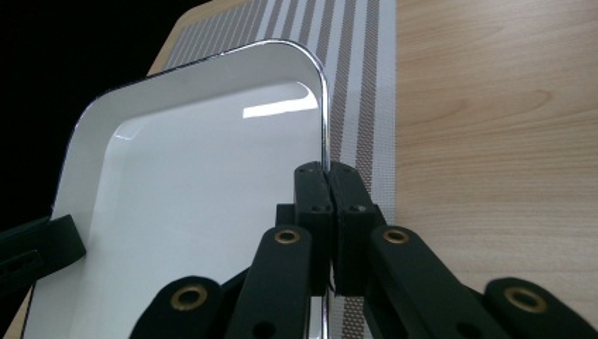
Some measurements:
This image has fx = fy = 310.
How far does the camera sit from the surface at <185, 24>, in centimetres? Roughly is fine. 44 centimetres
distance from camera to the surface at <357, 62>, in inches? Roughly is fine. 10 inches
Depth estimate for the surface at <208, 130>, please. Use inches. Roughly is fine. 7 inches
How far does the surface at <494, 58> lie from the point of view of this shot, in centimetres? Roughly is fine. 20 centimetres
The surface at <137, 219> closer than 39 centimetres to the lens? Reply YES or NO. YES
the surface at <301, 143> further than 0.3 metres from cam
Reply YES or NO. NO
